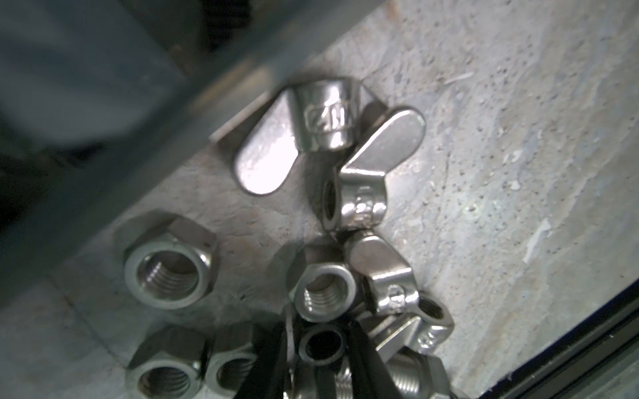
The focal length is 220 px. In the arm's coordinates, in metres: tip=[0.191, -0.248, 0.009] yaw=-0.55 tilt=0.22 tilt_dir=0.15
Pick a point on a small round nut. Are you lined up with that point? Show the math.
Small round nut: at (320, 355)
Spot straight below the gripper: (312, 334)
Gap right in the picture ≈ 0.002 m
Gap up in the picture ≈ -0.003 m
Picture right, in the arm's axes = (cos(yaw), sin(yaw)) = (cos(-0.55), sin(-0.55)) = (0.853, -0.523)
Picture up, in the arm's axes = (-sin(yaw), cos(yaw)) = (0.523, 0.853)
Move = gap right × picture right + gap up × picture up = 0.002 × (0.853, -0.523) + (-0.003) × (0.523, 0.853) = (0.000, -0.004) m
Goal = tip + move = (0.191, -0.248) + (0.000, -0.004) = (0.191, -0.252) m
Distance to move = √(0.000² + (-0.004)²) = 0.004 m
Lined up (within 0.02 m)? 0.004 < 0.02, so yes
